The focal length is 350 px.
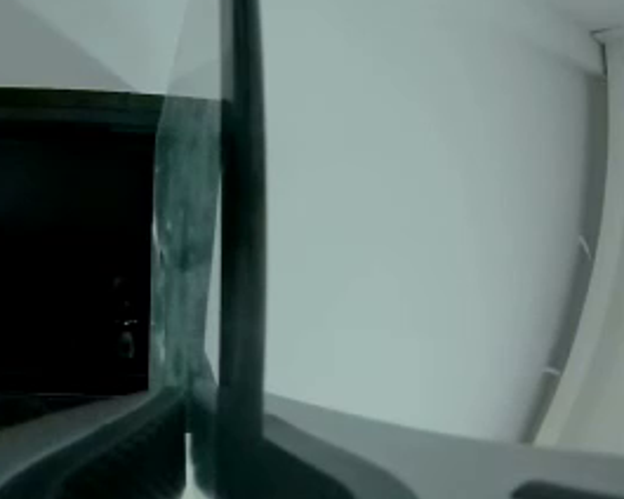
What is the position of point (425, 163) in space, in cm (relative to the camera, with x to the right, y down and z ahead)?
(32.6, -23.7, 102.6)

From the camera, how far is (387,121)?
3.060 feet

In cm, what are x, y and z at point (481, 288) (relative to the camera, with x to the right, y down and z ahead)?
(59.4, 13.7, 127.3)

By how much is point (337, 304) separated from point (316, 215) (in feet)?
0.847

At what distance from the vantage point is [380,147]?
0.941 m

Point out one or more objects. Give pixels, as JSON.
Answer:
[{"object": "glass shelf", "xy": [236, 95]}]

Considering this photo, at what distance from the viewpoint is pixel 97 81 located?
0.585 metres

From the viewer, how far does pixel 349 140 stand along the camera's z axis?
0.894 metres

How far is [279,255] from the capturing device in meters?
0.882

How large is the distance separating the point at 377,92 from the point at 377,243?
15.61 inches

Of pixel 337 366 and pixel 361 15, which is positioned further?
pixel 337 366

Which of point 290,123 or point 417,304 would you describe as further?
point 417,304

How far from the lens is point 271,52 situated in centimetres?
74.5

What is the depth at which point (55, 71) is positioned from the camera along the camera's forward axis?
538 mm

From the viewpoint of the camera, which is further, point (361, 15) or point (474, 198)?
point (474, 198)

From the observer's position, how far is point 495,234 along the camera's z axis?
4.098 ft

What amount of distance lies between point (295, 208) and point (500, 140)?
77.4 cm

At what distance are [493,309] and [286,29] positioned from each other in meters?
1.175
